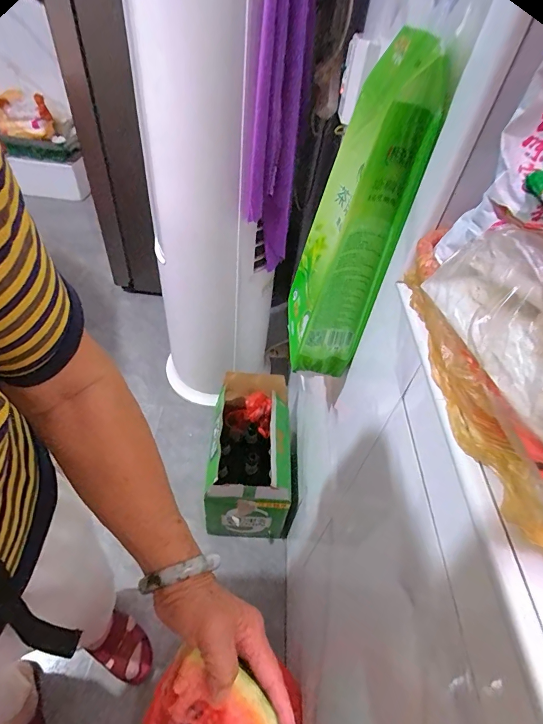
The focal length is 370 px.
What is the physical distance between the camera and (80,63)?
1.054m

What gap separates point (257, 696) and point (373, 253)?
0.437 metres

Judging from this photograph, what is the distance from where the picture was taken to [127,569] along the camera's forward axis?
107.2cm

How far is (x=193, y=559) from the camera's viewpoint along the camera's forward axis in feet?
1.051

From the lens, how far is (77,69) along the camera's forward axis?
3.507 feet

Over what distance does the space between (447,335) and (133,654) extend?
3.634 ft

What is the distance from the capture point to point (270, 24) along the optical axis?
1.932 ft

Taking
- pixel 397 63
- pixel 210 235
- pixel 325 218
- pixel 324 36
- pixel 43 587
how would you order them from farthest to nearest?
pixel 210 235 → pixel 324 36 → pixel 325 218 → pixel 43 587 → pixel 397 63

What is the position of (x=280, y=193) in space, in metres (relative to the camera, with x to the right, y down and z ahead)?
(0.019, -0.373, 0.823)

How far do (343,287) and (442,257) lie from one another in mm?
176

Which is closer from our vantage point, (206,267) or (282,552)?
(206,267)

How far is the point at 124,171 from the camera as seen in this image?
1.271 meters

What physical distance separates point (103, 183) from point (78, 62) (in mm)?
372

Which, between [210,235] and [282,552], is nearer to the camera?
[210,235]

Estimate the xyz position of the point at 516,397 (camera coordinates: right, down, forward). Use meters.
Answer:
(0.125, 0.018, 0.189)

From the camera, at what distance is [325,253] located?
1.699 ft

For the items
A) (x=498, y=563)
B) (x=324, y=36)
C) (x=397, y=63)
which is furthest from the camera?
(x=324, y=36)

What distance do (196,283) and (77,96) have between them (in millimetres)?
694

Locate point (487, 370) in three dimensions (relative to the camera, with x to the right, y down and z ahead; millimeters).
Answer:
(121, 5, 208)

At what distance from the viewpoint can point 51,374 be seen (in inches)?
11.73

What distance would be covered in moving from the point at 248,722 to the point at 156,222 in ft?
3.333

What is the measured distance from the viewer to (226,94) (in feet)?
2.332

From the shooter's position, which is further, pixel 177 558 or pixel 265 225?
pixel 265 225
